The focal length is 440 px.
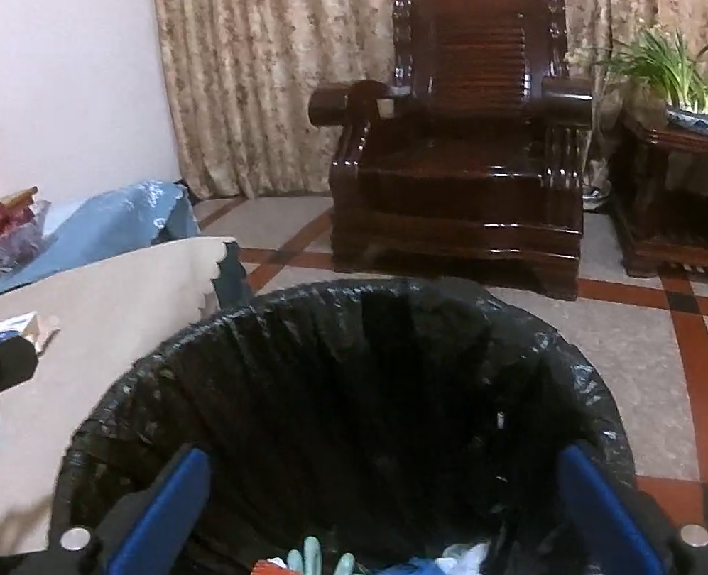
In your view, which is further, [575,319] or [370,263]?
[370,263]

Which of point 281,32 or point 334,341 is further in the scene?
point 281,32

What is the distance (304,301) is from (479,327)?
0.463 ft

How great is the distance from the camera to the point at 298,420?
37.0 centimetres

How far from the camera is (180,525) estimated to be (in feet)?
0.285

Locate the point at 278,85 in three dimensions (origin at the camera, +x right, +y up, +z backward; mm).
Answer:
(-417, 1085, -2143)

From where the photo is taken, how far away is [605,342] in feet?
3.245

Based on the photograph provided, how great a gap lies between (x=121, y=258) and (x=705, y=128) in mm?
1528

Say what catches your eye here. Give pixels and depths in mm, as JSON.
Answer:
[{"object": "bin", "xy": [526, 348], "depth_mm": 262}]

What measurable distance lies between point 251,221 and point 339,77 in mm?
856

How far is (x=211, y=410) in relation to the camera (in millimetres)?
334

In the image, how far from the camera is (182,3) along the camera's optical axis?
6.751ft

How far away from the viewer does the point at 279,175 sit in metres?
2.413

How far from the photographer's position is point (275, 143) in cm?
232.0

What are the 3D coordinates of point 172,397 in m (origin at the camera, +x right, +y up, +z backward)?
(-0.142, -0.082, -0.310)

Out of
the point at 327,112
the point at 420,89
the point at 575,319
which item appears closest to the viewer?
the point at 575,319

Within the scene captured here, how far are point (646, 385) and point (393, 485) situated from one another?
799mm

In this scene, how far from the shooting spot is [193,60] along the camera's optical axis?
2.235m
